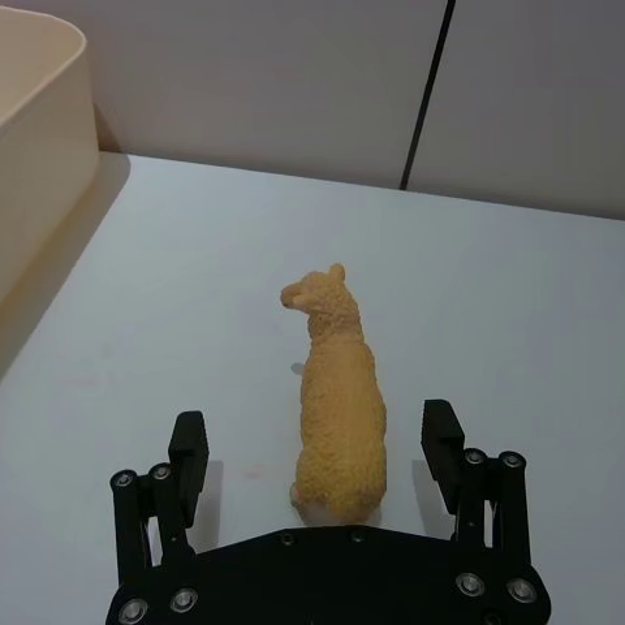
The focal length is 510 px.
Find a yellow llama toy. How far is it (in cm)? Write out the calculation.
Location: (339, 400)
Edges: (300, 396), (381, 392)
Apparent size = √((381 − 300)² + (396 − 392)²) = 81 px
Real size ≈ 2.6 cm
Depth = focal length × real size ÷ apparent size = 510 × 2.6 ÷ 81 = 16.4 cm
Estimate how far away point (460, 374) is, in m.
0.242
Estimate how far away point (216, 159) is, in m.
0.349
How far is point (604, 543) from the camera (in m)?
0.193
